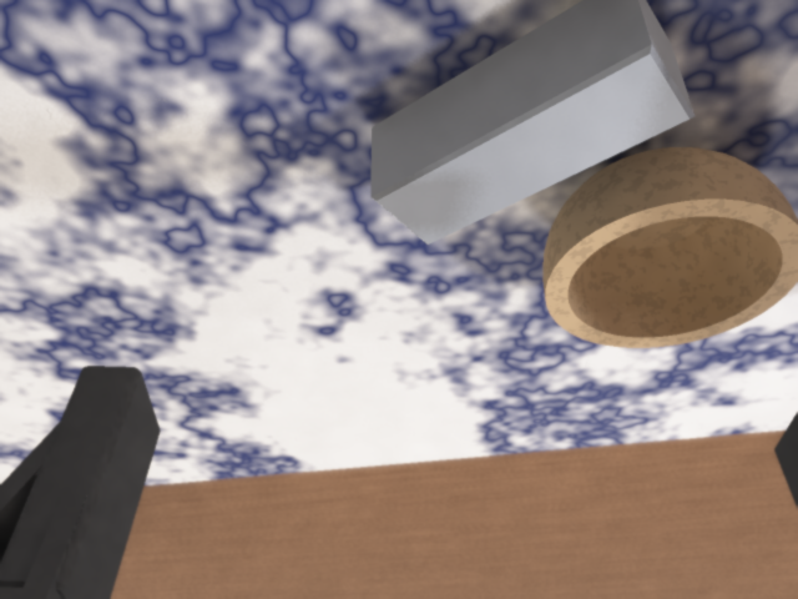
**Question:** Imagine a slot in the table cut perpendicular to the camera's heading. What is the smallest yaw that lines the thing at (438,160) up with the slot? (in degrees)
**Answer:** 38

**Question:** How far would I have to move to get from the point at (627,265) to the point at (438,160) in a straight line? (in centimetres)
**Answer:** 7.1

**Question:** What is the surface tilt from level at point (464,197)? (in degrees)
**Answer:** 0

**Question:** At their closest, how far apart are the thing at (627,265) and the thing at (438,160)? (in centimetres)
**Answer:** 1.2

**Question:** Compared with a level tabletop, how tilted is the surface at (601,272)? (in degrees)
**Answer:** 61

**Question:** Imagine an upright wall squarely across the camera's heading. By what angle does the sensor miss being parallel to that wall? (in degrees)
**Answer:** 35

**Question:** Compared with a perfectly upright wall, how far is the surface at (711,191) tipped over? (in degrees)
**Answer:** 1

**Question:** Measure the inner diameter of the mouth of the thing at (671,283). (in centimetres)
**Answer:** 4.3

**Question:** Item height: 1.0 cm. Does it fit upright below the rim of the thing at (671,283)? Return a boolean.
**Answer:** true

